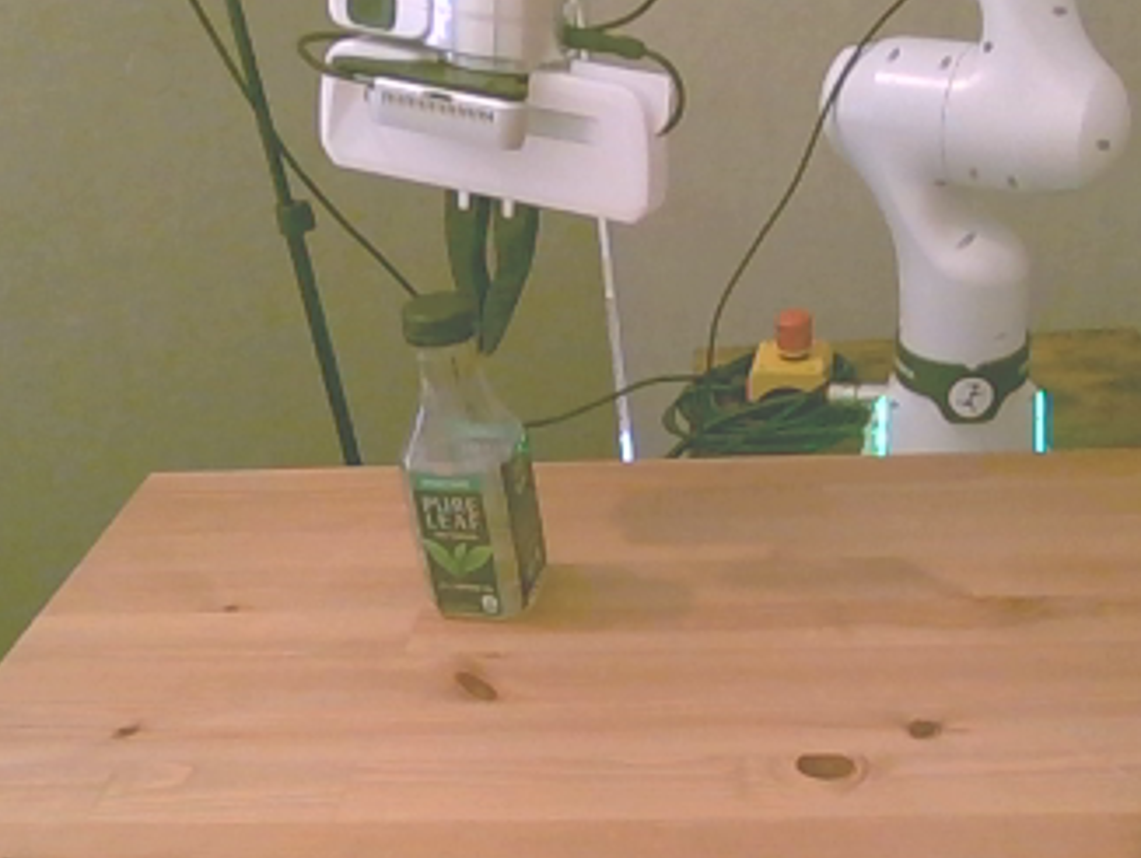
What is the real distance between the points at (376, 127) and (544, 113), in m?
0.103
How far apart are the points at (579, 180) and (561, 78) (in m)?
0.054
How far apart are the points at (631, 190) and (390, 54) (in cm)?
14.9
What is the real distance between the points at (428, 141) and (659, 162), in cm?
13.2
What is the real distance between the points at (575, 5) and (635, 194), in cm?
10.3
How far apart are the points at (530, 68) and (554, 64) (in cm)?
1.4
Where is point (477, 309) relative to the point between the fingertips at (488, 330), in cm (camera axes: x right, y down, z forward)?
-0.3, -1.0, -1.5
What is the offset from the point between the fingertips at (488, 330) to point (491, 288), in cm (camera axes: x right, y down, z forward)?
0.7, -2.0, -2.7
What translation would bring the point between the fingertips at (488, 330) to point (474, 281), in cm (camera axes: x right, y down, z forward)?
-0.3, -2.5, -2.6
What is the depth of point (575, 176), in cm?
77.1
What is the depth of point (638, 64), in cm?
74.8
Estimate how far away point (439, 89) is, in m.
0.771
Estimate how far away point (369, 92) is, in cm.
78.1
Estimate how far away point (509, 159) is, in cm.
77.6
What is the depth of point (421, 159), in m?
0.790
